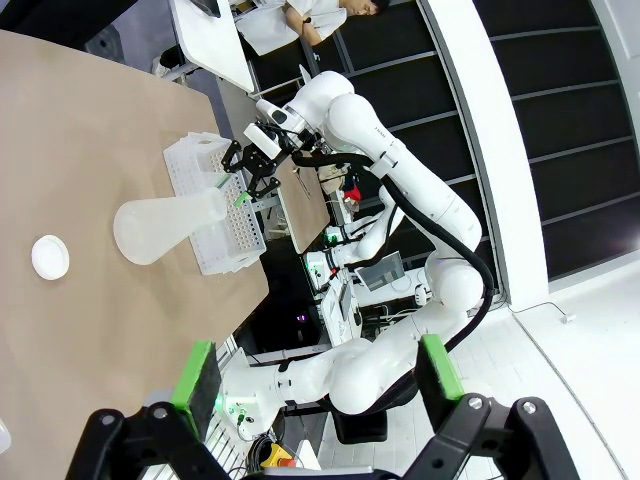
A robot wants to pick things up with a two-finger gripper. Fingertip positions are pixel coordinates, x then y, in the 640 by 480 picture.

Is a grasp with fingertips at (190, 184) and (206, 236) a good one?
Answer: Yes

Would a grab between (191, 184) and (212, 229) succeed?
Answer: Yes

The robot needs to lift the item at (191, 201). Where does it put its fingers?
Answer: [[196, 186], [203, 236]]

